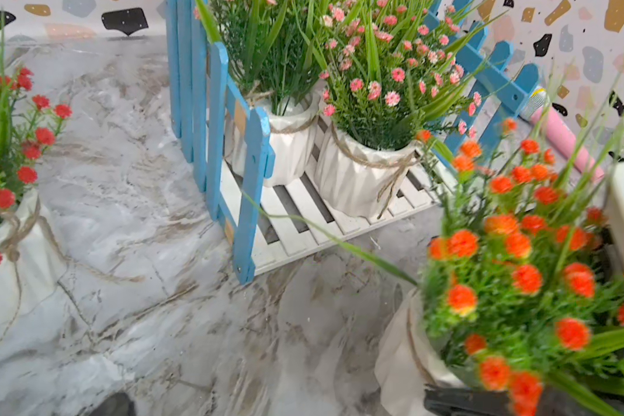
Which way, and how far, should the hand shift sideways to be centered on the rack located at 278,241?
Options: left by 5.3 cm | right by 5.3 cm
left by 5.3 cm

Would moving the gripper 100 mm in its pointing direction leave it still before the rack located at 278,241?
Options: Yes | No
Yes

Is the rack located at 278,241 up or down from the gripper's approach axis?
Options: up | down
down

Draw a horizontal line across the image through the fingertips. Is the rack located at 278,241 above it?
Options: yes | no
yes

